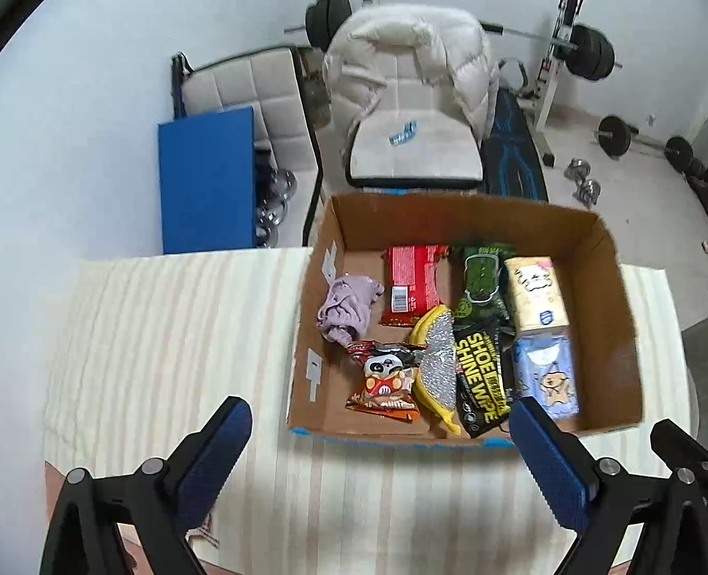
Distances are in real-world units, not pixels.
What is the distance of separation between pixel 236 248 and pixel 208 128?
342 mm

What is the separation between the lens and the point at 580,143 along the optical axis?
1.41 metres

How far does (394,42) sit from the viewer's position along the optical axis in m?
0.78

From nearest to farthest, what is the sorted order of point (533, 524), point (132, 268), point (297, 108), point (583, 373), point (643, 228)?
point (533, 524)
point (583, 373)
point (132, 268)
point (297, 108)
point (643, 228)

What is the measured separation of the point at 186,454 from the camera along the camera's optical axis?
0.234ft

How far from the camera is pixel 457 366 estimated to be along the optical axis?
0.31 m

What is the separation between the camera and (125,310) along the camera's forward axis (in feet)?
1.43

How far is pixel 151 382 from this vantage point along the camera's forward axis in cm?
37.5

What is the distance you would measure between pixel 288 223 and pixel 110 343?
0.55m

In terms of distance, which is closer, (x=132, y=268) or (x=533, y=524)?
(x=533, y=524)

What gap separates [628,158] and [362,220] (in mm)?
2141

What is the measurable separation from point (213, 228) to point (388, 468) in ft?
2.34

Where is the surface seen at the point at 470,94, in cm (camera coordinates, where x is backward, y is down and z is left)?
(-84.7, -64.0, -36.4)

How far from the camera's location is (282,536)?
0.27 metres

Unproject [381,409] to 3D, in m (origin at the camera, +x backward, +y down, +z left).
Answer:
(-0.313, 0.127, -0.027)

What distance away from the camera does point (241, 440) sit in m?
0.10

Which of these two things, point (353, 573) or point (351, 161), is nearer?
point (353, 573)

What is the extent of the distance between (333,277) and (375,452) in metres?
0.20

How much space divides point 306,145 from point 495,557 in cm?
99.0

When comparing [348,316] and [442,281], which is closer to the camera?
[348,316]

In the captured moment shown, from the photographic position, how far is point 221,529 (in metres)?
0.28

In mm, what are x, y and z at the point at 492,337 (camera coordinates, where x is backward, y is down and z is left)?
(-303, 50, -142)

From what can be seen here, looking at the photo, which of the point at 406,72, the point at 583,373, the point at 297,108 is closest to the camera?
the point at 583,373
